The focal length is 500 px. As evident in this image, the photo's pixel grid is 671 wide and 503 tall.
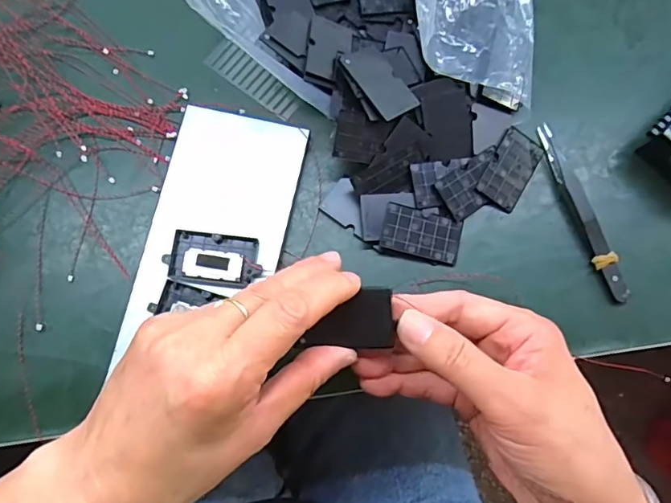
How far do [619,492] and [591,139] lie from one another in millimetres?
214

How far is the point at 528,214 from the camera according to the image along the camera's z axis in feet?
1.03

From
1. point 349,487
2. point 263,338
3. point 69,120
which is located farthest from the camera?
point 349,487

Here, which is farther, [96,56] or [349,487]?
[349,487]

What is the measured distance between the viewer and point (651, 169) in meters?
0.32

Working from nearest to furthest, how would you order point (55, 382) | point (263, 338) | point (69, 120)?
point (263, 338) < point (55, 382) < point (69, 120)

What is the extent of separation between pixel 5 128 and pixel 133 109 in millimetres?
80

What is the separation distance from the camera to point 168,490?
0.648 ft

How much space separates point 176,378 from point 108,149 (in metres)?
0.20

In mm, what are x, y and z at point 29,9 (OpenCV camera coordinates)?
(-208, -164, 335)

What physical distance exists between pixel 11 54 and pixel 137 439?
27.9 centimetres

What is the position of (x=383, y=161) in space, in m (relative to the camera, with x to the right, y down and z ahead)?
(0.030, -0.055, 0.304)

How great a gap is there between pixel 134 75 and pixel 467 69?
21.6 cm

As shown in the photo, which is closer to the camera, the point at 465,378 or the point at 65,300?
the point at 465,378

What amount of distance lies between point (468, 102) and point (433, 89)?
24mm

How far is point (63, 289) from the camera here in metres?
0.30

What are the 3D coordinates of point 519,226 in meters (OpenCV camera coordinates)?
(0.116, -0.016, 0.312)

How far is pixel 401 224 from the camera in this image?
0.30m

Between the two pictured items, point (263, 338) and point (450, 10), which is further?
point (450, 10)

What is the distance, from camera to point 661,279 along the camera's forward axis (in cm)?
30.2

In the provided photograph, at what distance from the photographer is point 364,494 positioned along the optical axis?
42.6 centimetres

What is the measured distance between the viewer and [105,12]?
34.1 cm

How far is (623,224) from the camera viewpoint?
309mm
